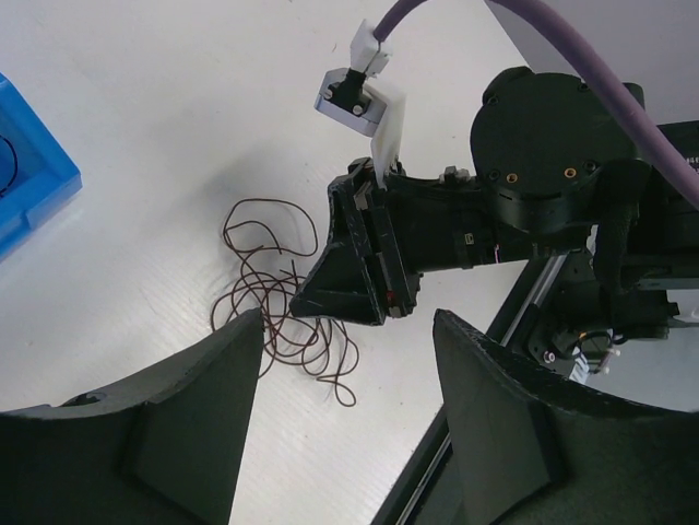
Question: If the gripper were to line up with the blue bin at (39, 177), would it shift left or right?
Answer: Looks like left.

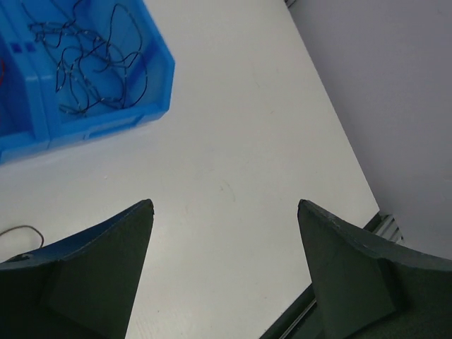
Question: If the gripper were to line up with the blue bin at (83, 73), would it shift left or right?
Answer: Looks like left.

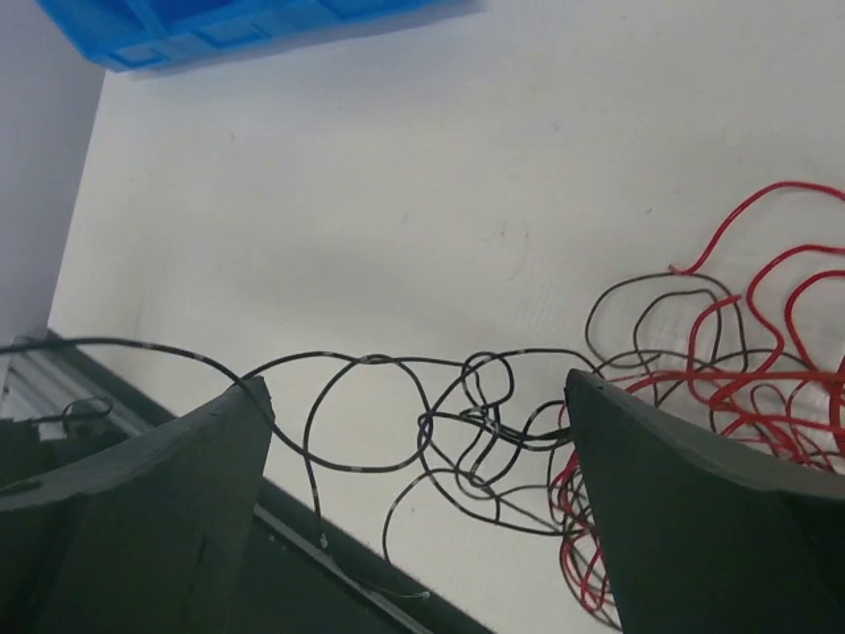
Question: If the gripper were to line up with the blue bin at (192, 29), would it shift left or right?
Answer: Looks like left.

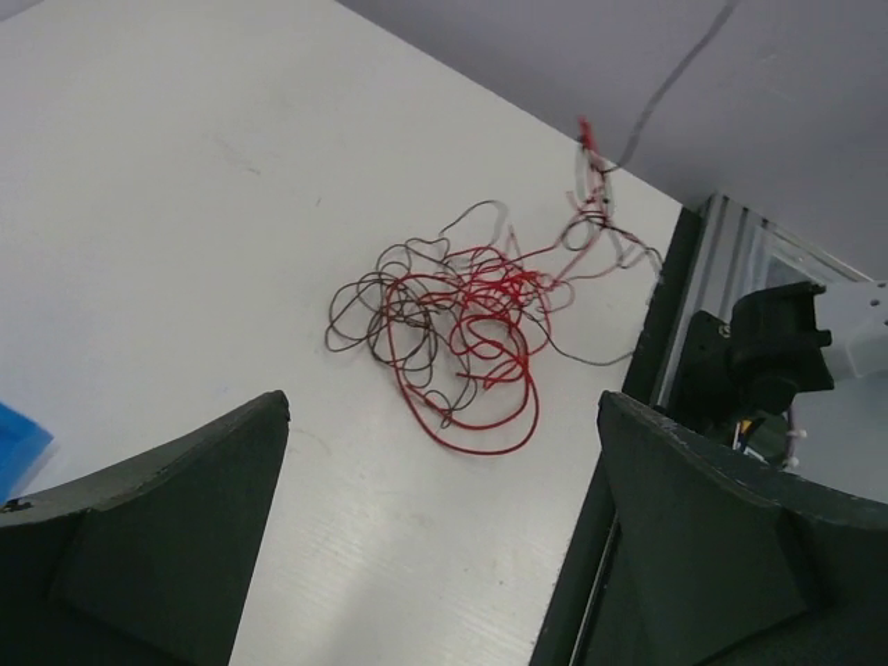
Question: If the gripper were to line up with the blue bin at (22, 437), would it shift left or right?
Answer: Looks like left.

